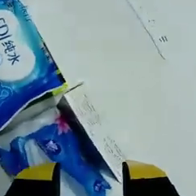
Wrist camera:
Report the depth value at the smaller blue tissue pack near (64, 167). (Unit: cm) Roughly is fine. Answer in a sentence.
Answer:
Seen from the camera, the smaller blue tissue pack near (64, 167) lies at a depth of 16 centimeters.
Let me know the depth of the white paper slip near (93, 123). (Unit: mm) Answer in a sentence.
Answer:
The camera is separated from the white paper slip near (93, 123) by 177 millimeters.
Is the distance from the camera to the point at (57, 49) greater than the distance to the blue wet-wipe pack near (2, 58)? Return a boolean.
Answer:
True
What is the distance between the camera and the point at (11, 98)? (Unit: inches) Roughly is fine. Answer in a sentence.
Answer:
The point at (11, 98) appears at a camera distance of 7 inches.
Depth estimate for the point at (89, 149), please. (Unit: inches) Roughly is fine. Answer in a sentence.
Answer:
The point at (89, 149) has a depth from the camera of 7 inches.
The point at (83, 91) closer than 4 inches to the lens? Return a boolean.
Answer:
False
